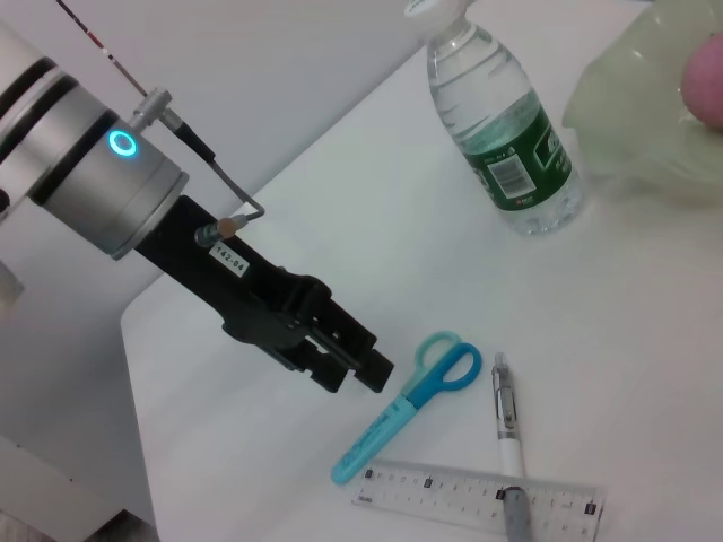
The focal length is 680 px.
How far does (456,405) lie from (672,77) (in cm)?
27.8

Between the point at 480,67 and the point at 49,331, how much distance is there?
613 millimetres

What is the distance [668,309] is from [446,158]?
298 millimetres

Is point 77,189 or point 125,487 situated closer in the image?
point 77,189

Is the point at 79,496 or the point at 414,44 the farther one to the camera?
the point at 79,496

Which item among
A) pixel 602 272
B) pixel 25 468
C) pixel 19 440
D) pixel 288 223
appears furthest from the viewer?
pixel 25 468

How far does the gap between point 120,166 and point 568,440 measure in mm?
264

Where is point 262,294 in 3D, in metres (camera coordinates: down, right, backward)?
(0.012, -0.059, -0.378)

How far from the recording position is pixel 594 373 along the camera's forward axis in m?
0.380

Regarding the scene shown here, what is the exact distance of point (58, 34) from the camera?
27.69 inches

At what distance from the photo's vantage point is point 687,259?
398 millimetres

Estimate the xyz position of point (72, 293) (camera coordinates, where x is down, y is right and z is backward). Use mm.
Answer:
(23, -341, -796)

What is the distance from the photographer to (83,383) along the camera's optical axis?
0.840 metres

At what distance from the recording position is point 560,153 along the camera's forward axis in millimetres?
457

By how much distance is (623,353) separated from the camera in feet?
1.240

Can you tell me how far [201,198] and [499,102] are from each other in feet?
1.622

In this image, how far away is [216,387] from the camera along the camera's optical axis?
58.8cm

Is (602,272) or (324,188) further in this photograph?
(324,188)

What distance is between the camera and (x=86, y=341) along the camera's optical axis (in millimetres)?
823

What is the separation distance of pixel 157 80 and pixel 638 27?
1.650 ft

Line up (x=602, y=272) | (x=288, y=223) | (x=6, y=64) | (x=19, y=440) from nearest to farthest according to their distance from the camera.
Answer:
(x=6, y=64) → (x=602, y=272) → (x=288, y=223) → (x=19, y=440)

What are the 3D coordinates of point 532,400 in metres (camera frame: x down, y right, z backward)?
(0.073, 0.093, -0.391)

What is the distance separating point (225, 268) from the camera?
0.369 m
